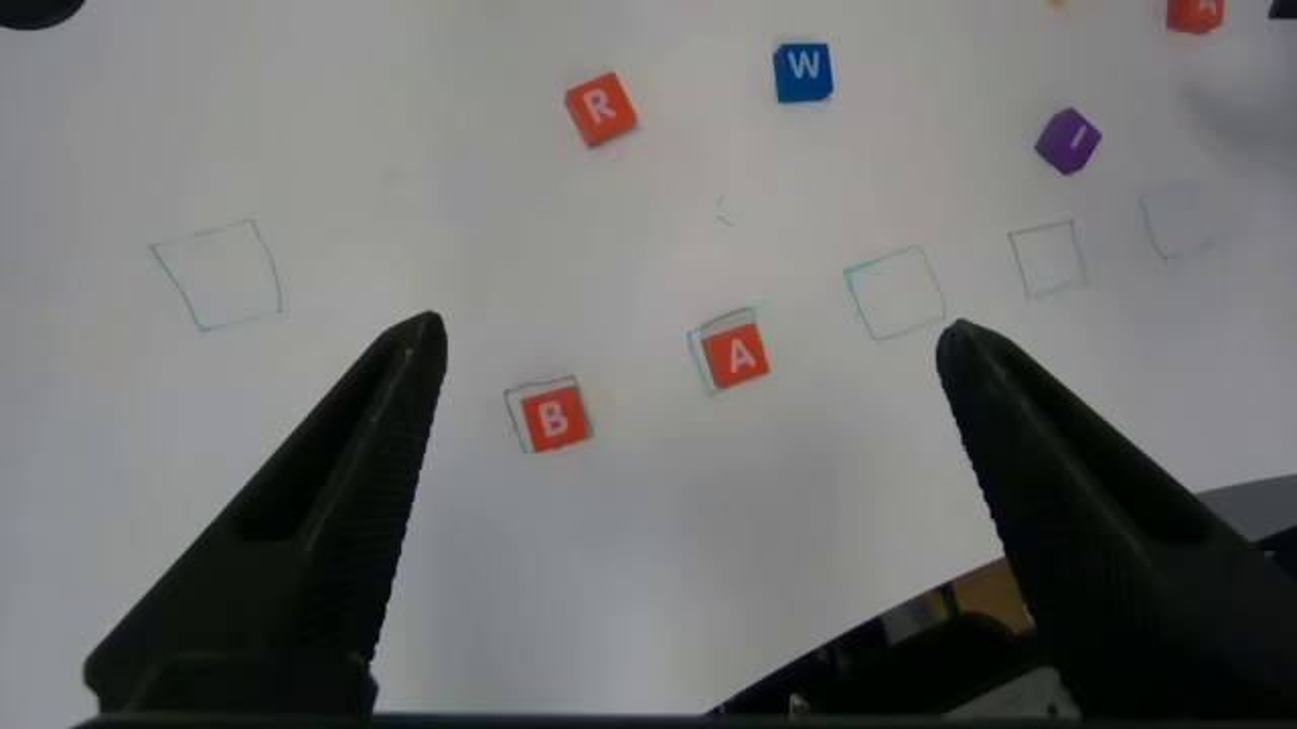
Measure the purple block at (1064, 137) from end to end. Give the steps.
True span ≈ 3.6 cm
Opposite edges: (1048, 123), (1088, 159)
Apparent span = sqrt((1088 - 1048)^2 + (159 - 123)^2) = 54 px
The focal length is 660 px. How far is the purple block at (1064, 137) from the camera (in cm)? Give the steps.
Distance = focal length * true span / apparent span = 660 * 3.6 / 54 = 44.0 cm
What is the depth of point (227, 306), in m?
0.333
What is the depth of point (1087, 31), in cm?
44.5
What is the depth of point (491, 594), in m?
0.355
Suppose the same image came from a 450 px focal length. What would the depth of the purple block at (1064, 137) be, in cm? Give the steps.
Distance = focal length * true span / apparent span = 450 * 3.6 / 54 = 30.0 cm
